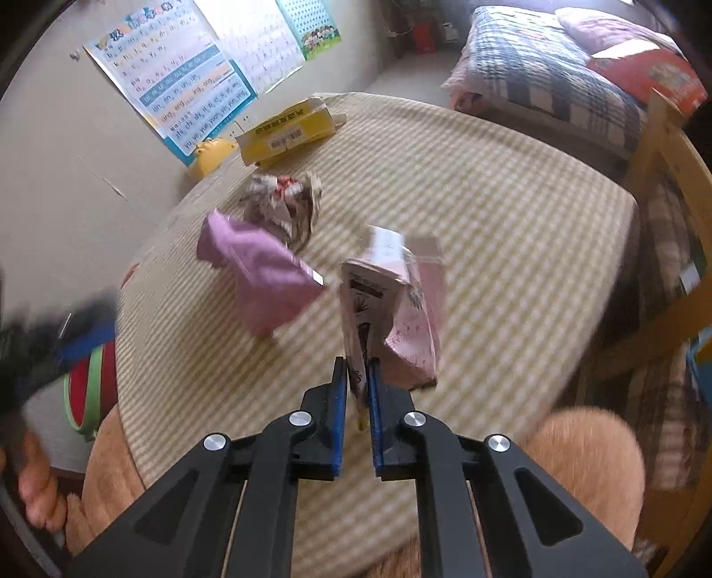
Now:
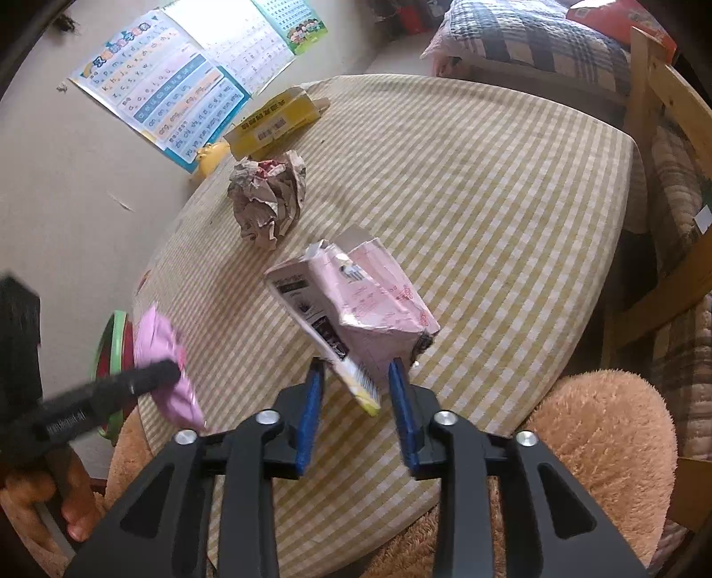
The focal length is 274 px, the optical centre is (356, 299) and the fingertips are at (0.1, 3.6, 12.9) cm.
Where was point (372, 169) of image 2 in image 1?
[389, 201]
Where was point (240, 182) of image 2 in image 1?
[257, 198]
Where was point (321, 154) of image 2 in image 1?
[335, 174]
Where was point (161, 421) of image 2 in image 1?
[144, 427]
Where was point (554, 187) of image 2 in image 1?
[560, 243]
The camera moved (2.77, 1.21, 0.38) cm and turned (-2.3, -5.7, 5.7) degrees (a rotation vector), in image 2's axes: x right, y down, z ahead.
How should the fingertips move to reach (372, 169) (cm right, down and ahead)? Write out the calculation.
In image 1: (389, 201)
Lens distortion: small
With the camera's turn undone = (389, 201) rotated by (2.3, 5.7, -5.7) degrees = (407, 182)
Disparity in x = 407 - 372 = 35 px
Pixels from centre = 407 - 356 = 51 px
Depth = (focal length * move right - pixels from centre * move ahead) / disparity = (274 * 2.77 - 51 * 0.38) / 35 = (758.98 - 19.38) / 35 = 739.6 / 35 = 21.1 cm
Right of the camera ~ 1.4 cm
Down from the camera ~ -10.9 cm
From the fingertips = (right, down, depth) - fingertips = (1.4, -10.9, 21.1) - (0.1, 3.6, 12.9) = (1.3, -14.5, 8.2) cm
Between the fingers? no
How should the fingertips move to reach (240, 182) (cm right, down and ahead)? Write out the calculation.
In image 1: (257, 198)
Lens distortion: too large to triangulate
Depth by eye ~ 19.0 cm
Right of the camera ~ -9.2 cm
Down from the camera ~ -9.3 cm
From the fingertips = (right, down, depth) - fingertips = (-9.2, -9.3, 19.0) - (0.1, 3.6, 12.9) = (-9.3, -12.9, 6.1) cm
Between the fingers? no
